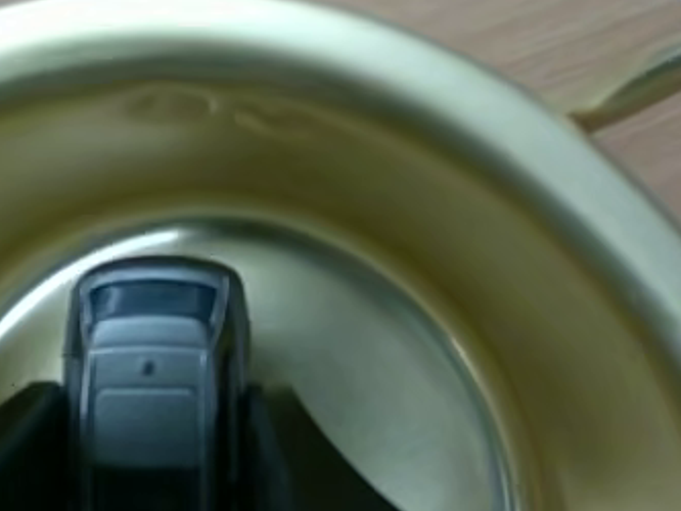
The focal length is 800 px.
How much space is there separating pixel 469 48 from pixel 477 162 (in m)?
0.06

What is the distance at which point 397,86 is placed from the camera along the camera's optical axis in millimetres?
96

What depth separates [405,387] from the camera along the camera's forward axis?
0.480ft

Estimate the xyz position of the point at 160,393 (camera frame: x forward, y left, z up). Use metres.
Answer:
(0.104, 0.024, -0.018)

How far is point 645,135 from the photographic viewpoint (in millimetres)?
158

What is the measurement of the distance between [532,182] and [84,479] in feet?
0.22

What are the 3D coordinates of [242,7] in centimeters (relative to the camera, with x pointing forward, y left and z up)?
(9.4, 1.2, 3.0)

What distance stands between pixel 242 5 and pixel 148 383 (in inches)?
1.98

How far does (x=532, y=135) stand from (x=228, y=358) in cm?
4.9

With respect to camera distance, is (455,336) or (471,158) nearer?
(471,158)

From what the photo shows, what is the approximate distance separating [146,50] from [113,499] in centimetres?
5.8

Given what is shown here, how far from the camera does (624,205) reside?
9.6cm

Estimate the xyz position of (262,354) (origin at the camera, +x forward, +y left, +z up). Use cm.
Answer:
(14.5, 1.4, -1.8)

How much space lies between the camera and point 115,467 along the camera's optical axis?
0.335ft

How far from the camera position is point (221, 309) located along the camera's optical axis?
0.364ft

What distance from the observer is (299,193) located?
0.436 feet

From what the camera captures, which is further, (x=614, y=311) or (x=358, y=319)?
(x=358, y=319)

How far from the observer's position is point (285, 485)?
0.270 feet

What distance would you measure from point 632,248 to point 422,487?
2.68 inches

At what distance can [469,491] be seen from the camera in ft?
0.48

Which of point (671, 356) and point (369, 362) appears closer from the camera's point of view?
point (671, 356)
